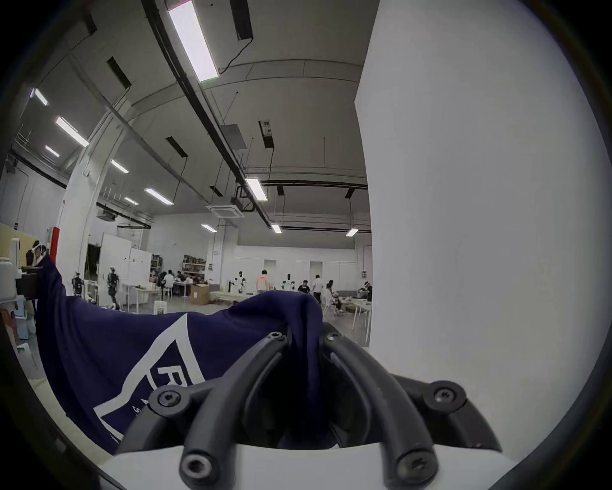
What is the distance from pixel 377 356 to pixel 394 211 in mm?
835

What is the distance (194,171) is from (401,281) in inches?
315.34

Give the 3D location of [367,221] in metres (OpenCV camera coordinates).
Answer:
(3.346, -1.294, 9.454)

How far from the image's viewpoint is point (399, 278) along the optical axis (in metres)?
0.778

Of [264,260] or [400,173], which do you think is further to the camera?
[264,260]

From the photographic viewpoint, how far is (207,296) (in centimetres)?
677.0

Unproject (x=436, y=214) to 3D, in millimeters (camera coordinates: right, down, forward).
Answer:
(450, -106, 516)

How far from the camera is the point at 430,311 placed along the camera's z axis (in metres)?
0.513

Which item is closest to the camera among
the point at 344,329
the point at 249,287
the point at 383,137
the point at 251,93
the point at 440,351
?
the point at 440,351

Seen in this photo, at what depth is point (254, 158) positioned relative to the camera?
5803 millimetres

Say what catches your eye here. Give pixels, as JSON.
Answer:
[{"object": "ceiling light strips", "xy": [193, 39]}]

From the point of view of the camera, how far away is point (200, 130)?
13.561 feet

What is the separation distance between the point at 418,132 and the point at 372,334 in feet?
3.767

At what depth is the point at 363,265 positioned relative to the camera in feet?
28.273

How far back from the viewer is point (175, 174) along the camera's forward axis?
4500 mm

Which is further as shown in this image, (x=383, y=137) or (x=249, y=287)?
(x=249, y=287)

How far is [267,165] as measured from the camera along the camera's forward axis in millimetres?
6230

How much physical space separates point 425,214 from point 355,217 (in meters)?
9.256
